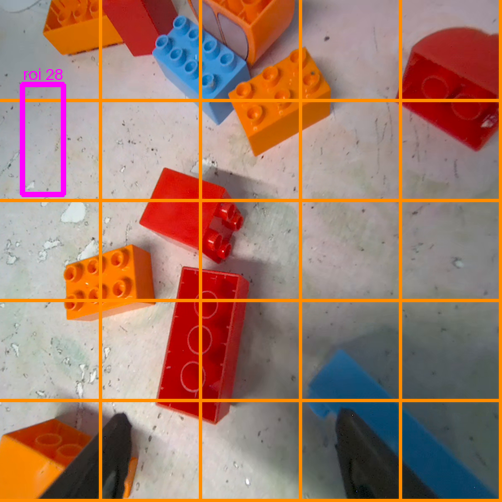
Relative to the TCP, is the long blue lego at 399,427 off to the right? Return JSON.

{"value": true}

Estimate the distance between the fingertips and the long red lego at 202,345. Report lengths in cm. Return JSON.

{"value_cm": 4.6}

